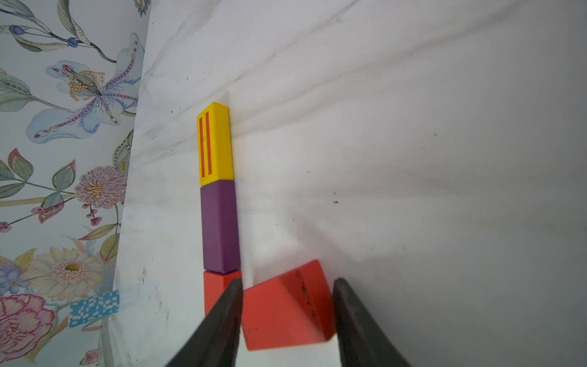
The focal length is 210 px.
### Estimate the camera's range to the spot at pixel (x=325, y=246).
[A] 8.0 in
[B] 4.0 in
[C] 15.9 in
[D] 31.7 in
B

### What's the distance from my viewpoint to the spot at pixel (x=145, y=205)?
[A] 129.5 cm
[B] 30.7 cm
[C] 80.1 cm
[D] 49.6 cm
B

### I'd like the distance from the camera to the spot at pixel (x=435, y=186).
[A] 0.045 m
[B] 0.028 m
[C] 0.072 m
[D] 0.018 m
C

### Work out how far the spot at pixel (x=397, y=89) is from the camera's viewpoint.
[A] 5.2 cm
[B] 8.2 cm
B

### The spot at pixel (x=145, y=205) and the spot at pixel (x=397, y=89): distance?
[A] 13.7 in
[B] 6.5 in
A

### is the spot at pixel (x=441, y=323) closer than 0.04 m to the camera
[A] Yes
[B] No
B

